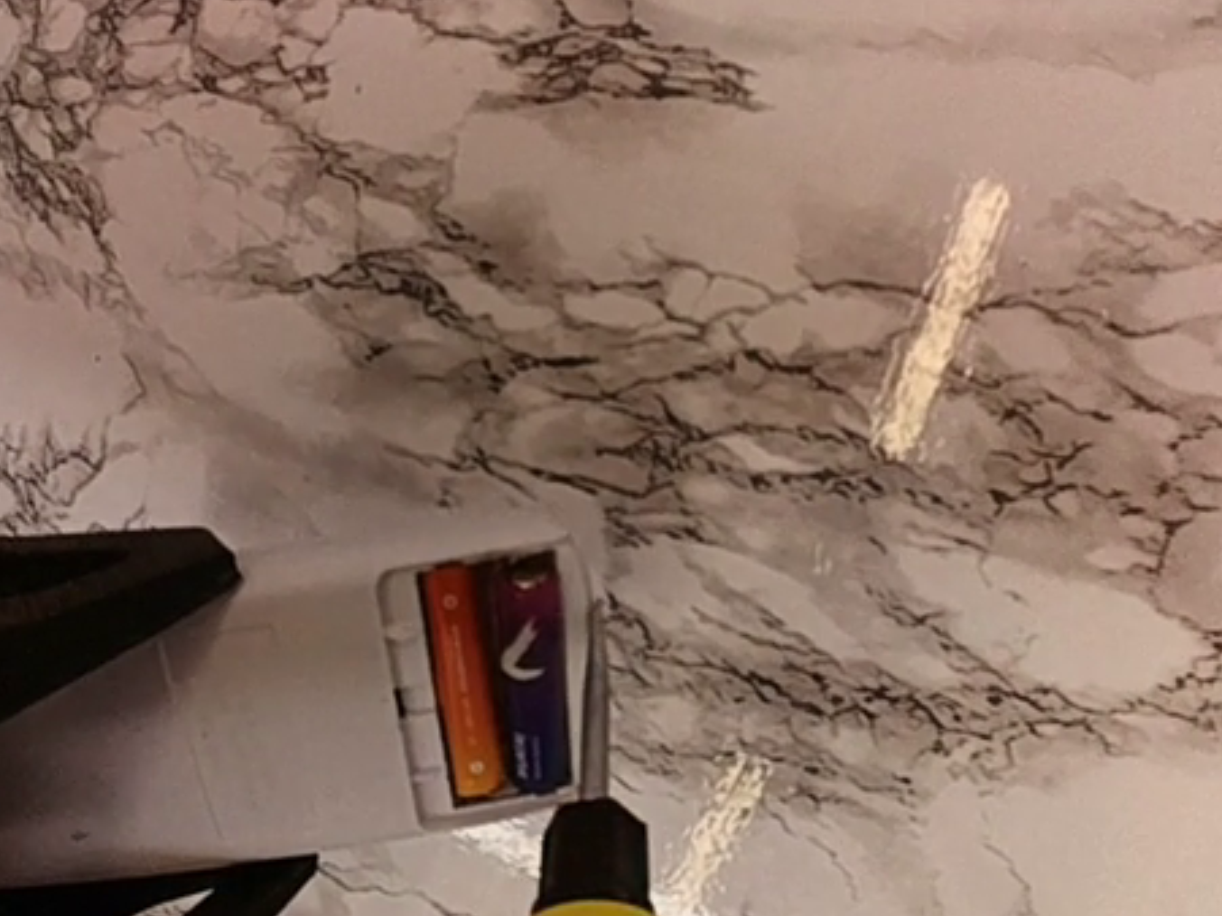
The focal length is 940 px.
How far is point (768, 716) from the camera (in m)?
0.208
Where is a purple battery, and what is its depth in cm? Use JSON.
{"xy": [521, 586], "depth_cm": 14.3}
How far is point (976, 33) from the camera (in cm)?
18.7
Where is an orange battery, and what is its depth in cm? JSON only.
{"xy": [451, 592], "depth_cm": 14.3}
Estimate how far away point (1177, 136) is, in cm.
17.3
